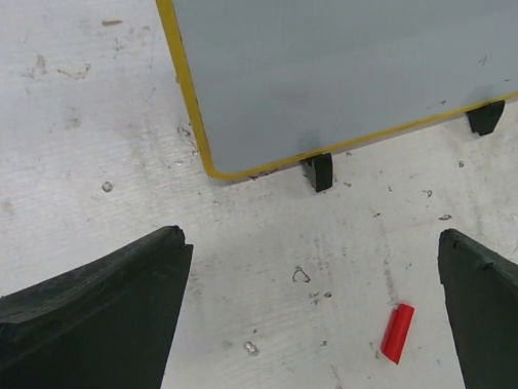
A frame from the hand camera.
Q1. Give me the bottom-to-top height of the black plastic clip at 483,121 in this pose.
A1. 3.2 cm

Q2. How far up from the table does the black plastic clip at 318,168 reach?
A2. 2.8 cm

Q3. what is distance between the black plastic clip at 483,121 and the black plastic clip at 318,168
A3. 13.7 cm

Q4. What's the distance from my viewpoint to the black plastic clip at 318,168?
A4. 29.8 cm

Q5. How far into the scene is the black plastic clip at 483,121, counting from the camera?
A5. 33.9 cm

